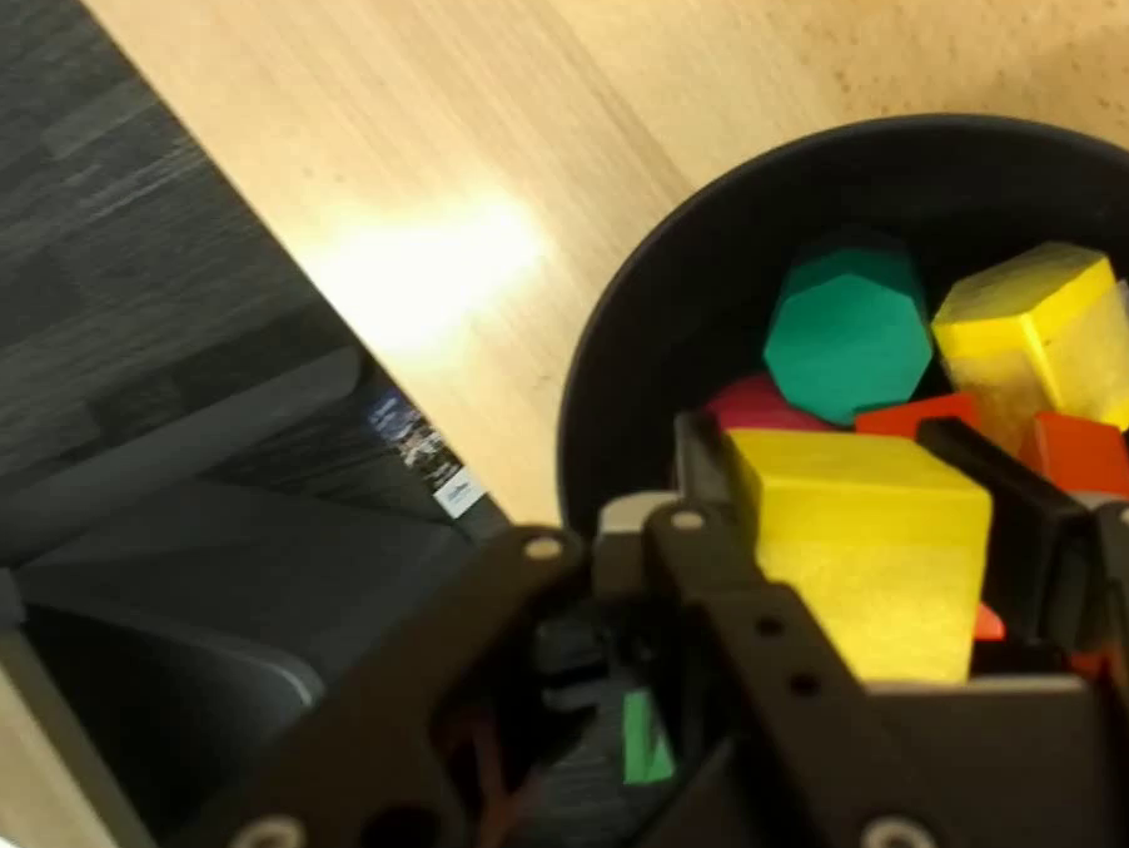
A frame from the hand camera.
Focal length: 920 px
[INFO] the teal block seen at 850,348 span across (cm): 4.2
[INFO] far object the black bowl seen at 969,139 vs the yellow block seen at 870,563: black bowl
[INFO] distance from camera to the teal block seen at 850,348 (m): 0.224
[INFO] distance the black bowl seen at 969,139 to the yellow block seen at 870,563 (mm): 90
